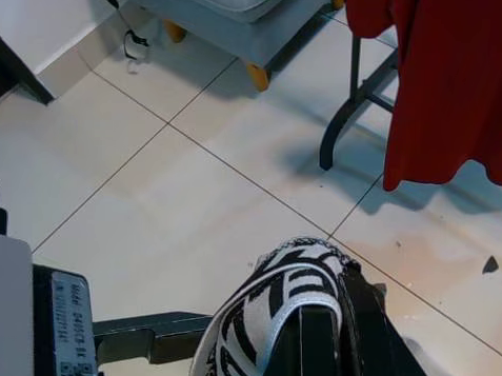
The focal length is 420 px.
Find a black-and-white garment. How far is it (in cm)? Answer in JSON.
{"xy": [293, 277], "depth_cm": 9.7}
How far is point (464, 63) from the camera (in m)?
0.57
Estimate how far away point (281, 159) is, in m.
1.01
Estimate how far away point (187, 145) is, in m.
1.07
